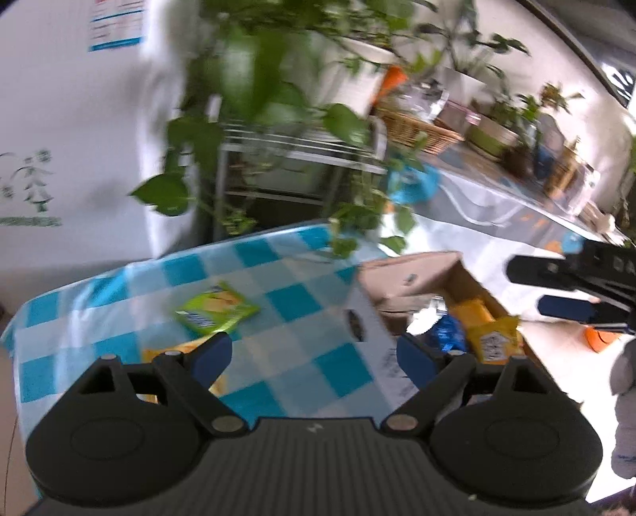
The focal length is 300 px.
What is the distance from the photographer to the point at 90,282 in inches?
12.39

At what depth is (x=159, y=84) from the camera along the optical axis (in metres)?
0.26

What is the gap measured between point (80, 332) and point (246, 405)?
21.5 cm

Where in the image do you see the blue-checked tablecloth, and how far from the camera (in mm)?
(293,301), 370 mm

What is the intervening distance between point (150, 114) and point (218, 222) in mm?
381

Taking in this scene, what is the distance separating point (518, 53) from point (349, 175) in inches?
26.26

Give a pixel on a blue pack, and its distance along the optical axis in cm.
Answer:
[449, 338], 27.8 cm

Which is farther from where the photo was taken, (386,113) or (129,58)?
(386,113)

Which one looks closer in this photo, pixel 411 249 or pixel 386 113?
pixel 386 113

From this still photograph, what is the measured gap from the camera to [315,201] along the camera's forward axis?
0.66 meters

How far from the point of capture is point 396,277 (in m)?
0.35

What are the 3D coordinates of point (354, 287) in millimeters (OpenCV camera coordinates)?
(43, 22, 315)

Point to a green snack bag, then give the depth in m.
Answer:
(216,309), 0.319 m

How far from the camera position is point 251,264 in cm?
41.2

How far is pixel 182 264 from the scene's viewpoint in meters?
0.38

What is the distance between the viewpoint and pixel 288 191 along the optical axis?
0.66m

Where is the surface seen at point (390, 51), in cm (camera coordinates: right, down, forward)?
(10.4, -29.1, 31.2)

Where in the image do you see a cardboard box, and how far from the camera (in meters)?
(374, 326), 0.291 meters

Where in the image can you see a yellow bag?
(152, 355)

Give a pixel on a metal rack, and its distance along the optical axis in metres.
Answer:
(302, 155), 0.336 metres

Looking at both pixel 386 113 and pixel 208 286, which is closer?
pixel 208 286

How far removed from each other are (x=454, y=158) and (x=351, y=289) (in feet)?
1.42

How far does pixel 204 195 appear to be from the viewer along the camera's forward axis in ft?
2.02
